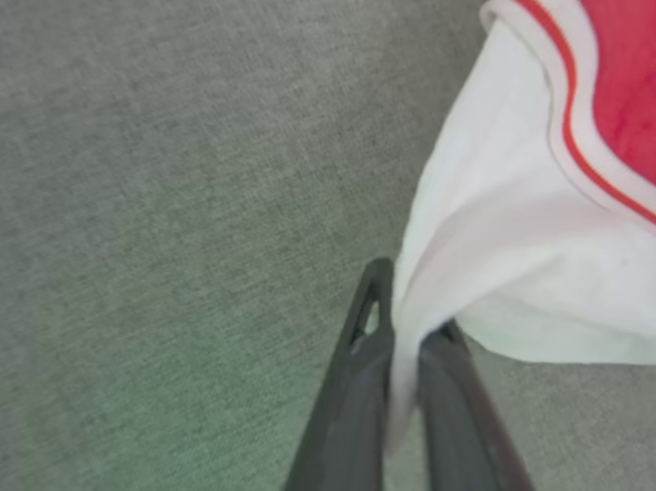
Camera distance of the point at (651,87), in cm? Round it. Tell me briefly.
The point at (651,87) appears at a camera distance of 14 cm.

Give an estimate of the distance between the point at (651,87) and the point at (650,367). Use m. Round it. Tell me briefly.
From the point at (651,87) to the point at (650,367) it is 0.10 m.

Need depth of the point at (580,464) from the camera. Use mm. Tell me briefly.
The camera sees the point at (580,464) at a depth of 147 mm.

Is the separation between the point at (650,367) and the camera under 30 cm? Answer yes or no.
yes

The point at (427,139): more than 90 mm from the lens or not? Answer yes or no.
yes

